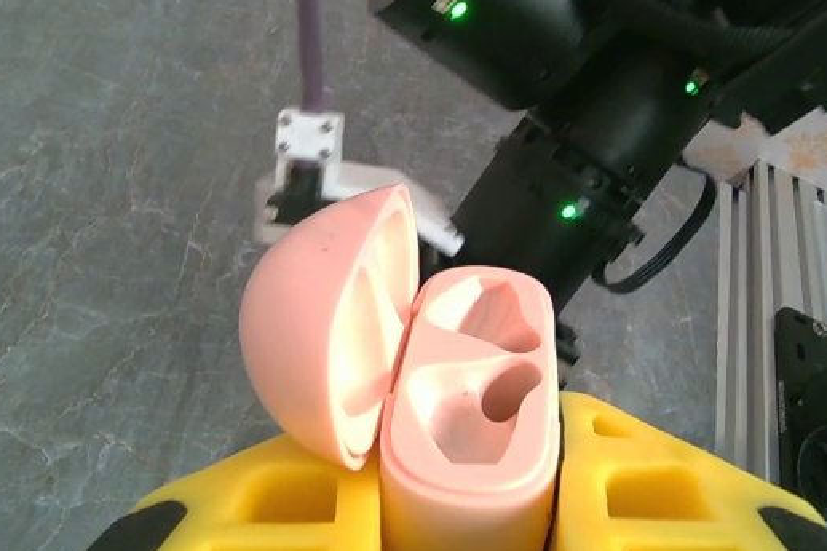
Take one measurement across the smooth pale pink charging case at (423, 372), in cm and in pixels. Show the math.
True size ≈ 4.5 cm
Edge pixels: (304, 221), (546, 526)
Apparent size = √((546 - 304)² + (526 - 221)²) = 389 px
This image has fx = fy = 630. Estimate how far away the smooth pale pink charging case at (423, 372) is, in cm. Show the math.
Depth = focal length × true size / apparent size = 630 × 4.5 / 389 = 7.3 cm
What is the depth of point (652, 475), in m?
0.069
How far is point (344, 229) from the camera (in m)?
0.078
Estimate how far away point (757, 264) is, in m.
0.558
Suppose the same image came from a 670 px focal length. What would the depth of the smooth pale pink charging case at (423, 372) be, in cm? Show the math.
Depth = focal length × true size / apparent size = 670 × 4.5 / 389 = 7.8 cm
